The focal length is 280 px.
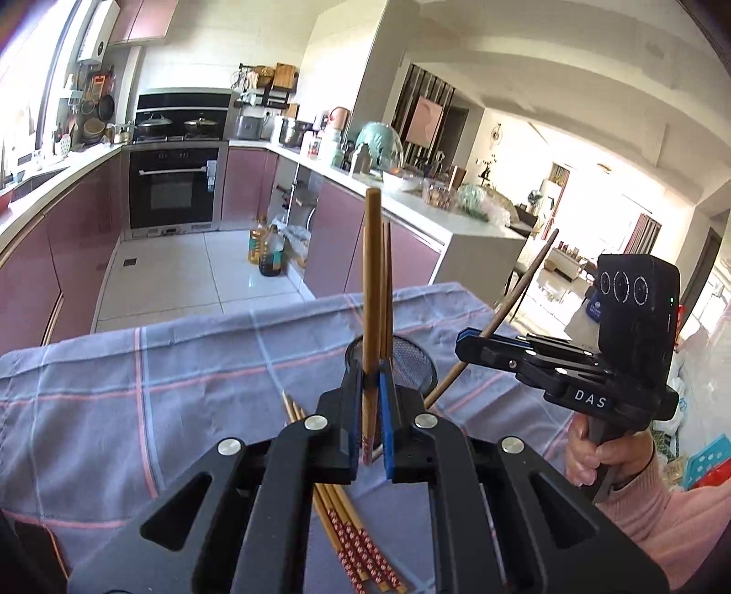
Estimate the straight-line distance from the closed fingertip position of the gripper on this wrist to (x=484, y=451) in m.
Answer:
0.070

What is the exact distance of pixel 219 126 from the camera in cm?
187.3

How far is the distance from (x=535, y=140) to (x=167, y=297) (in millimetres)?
6487

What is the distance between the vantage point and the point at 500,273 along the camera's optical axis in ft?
3.672

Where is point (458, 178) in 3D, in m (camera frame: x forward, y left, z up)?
(1.229, -0.438, 0.566)

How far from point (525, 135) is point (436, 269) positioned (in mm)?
5474

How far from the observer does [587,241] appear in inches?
170.45

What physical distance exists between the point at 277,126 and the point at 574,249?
17.259 ft

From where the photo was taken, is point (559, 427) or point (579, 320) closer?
point (559, 427)

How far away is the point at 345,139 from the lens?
1643mm

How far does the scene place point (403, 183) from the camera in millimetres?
1115

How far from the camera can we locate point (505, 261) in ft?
3.587

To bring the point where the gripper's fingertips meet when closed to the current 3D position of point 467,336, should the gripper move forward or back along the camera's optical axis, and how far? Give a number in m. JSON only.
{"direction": "forward", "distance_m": 0.046}

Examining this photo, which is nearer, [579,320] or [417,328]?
[417,328]

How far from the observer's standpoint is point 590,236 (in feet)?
14.010

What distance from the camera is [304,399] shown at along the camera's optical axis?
0.300 meters

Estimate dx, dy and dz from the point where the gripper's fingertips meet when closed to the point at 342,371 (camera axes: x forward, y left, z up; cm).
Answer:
(22.1, 3.3, -6.3)

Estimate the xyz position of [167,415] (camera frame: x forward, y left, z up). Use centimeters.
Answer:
(21.6, 20.8, -12.4)

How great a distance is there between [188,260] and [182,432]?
73.65 inches

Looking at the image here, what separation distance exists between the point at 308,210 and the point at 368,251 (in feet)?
5.545

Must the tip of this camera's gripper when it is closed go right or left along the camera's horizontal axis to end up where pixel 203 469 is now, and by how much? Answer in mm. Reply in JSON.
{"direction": "left", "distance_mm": 44}

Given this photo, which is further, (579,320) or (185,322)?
(579,320)

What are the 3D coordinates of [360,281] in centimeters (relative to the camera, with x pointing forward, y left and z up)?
(117.8, 3.3, 5.8)

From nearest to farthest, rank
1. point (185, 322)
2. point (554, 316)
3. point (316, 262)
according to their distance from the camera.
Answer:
point (185, 322) → point (316, 262) → point (554, 316)

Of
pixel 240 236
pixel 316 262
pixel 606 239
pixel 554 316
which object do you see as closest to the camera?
pixel 316 262

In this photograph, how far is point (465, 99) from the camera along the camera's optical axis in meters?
3.498

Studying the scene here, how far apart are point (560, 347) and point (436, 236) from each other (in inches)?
26.80
